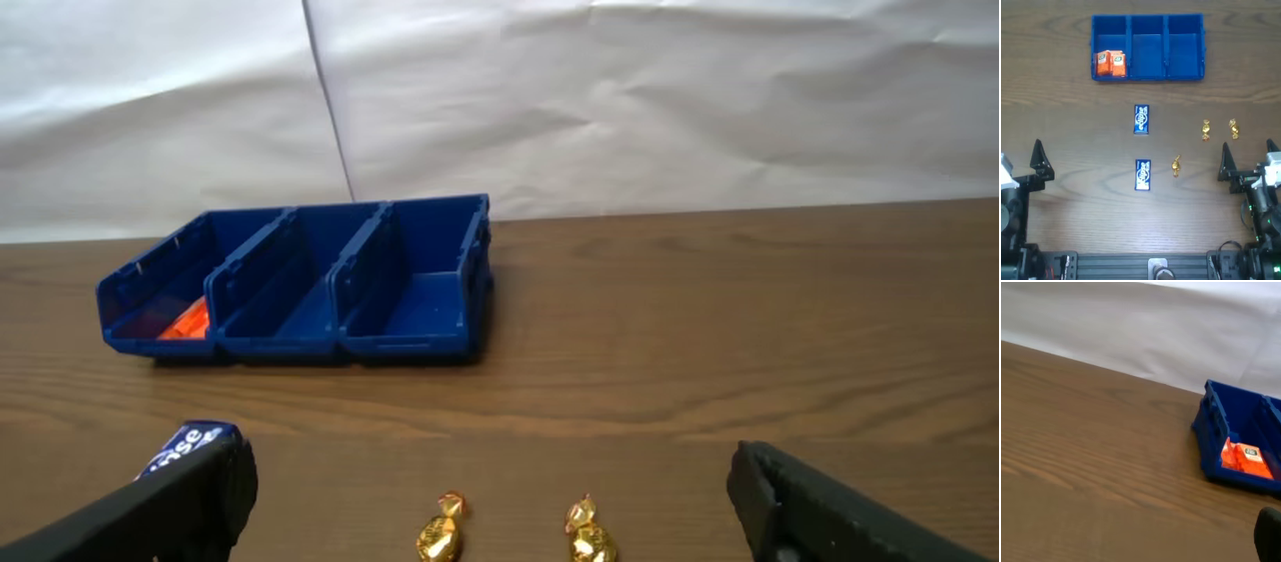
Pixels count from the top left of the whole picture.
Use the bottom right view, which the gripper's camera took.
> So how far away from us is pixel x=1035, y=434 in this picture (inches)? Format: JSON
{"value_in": 14.6}
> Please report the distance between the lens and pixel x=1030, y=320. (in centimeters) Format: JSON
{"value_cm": 55.0}
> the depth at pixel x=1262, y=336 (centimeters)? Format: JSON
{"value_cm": 55.1}
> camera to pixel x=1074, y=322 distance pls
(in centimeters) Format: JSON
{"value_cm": 55.0}
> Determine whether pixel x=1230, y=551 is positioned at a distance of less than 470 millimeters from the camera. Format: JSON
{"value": true}
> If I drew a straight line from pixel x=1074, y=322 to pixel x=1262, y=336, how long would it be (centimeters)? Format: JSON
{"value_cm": 35.3}
